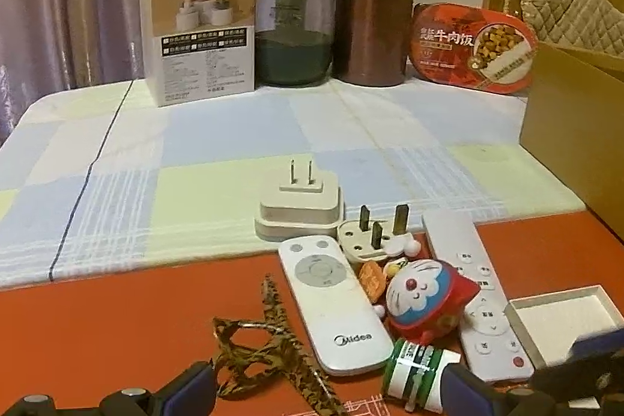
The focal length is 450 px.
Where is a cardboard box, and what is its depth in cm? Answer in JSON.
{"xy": [196, 1], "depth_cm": 45.0}
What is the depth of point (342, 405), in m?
0.211
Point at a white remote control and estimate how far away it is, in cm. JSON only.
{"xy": [349, 338], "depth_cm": 23.6}
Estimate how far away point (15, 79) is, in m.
1.127
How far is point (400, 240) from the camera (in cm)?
29.9
